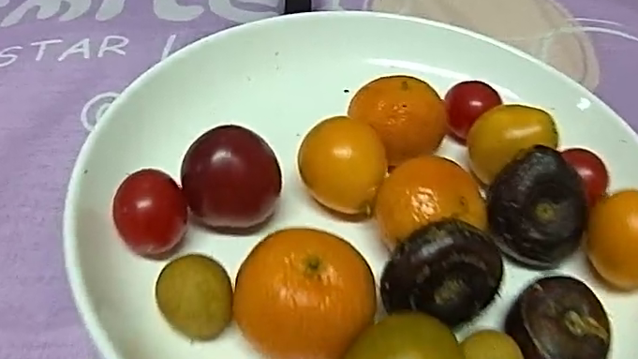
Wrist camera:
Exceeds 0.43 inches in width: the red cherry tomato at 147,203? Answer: yep
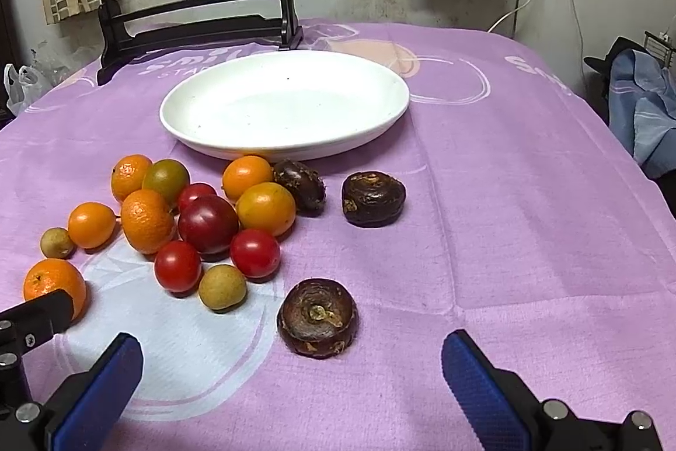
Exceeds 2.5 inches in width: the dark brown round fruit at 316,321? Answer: nope
